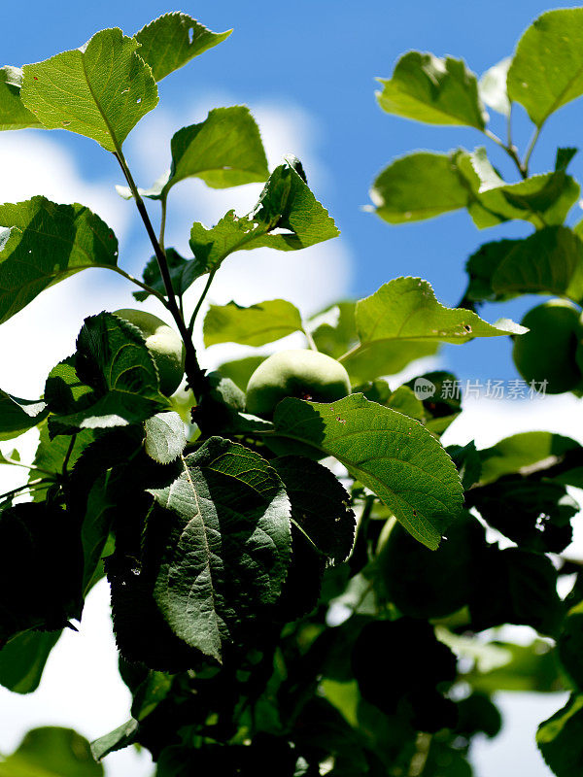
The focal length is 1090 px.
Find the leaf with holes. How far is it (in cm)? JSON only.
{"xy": [380, 456], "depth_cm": 42.8}
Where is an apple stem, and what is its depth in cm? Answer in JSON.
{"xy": [173, 305], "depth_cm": 48.0}
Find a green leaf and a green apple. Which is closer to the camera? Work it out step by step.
Green leaf: at (222, 544), depth ≈ 39.6 cm
Green apple: at (295, 380), depth ≈ 50.2 cm
Compare the depths: 39.6 < 50.2
Answer: green leaf
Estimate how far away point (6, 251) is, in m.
0.447
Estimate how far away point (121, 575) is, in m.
0.402
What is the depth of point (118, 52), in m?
0.432
